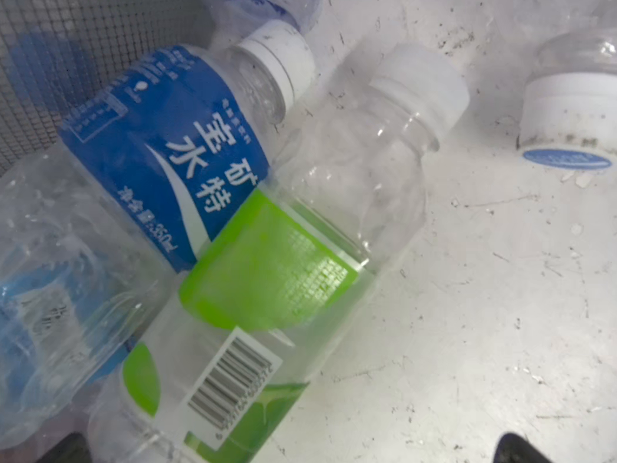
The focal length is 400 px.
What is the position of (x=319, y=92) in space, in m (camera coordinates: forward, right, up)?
(0.177, 0.004, 0.058)

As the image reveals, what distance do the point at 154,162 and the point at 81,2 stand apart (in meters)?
0.053

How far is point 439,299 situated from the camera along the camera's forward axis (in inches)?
6.56

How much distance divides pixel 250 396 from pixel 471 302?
3.84 inches

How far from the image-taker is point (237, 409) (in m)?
0.117

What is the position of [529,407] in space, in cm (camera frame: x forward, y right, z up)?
(16.0, 8.7, -6.5)

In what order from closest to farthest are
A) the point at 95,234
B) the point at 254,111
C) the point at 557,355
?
the point at 95,234, the point at 254,111, the point at 557,355

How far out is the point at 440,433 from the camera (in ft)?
0.543

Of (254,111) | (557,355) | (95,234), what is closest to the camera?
(95,234)

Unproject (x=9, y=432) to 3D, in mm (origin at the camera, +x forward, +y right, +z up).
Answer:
(114, -89, -55)

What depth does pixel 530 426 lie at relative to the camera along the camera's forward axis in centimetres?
16.0

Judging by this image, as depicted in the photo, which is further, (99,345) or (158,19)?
(158,19)

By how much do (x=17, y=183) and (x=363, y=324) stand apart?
133mm

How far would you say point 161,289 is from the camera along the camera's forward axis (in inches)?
4.80

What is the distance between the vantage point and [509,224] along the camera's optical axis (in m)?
0.163

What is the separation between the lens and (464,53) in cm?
16.7

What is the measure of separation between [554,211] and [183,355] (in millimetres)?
147

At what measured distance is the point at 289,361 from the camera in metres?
0.117

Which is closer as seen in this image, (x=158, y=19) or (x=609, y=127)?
(x=609, y=127)

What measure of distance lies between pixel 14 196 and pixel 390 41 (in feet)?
0.492

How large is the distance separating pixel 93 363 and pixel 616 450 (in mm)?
190

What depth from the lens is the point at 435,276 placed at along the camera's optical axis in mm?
167
